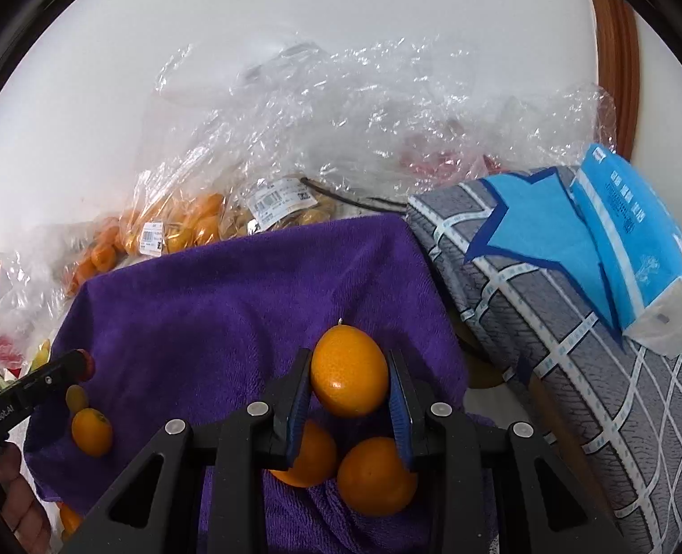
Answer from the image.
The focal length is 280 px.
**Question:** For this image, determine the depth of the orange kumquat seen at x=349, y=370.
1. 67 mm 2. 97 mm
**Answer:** 2. 97 mm

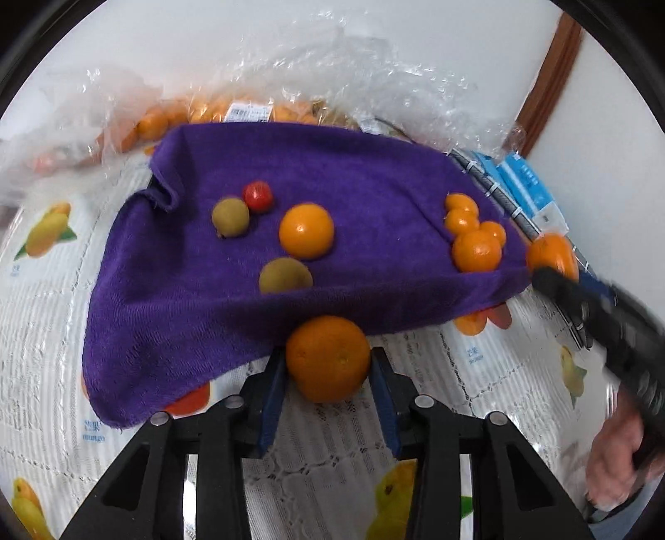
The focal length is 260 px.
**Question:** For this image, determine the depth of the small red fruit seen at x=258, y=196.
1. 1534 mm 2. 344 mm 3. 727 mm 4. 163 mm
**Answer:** 4. 163 mm

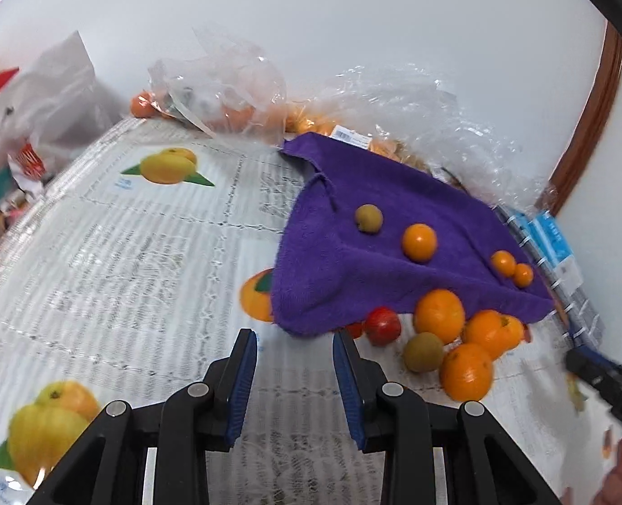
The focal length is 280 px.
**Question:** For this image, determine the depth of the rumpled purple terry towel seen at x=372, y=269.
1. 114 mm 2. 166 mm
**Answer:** 2. 166 mm

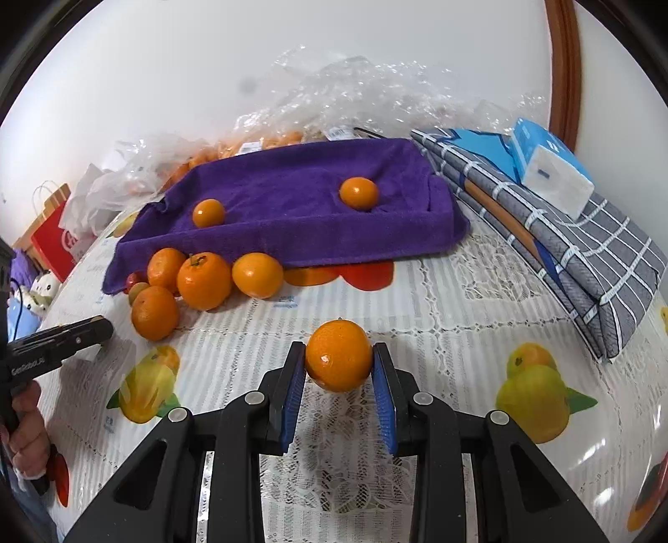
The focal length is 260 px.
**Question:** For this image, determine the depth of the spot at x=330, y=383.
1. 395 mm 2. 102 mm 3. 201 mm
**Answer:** 2. 102 mm

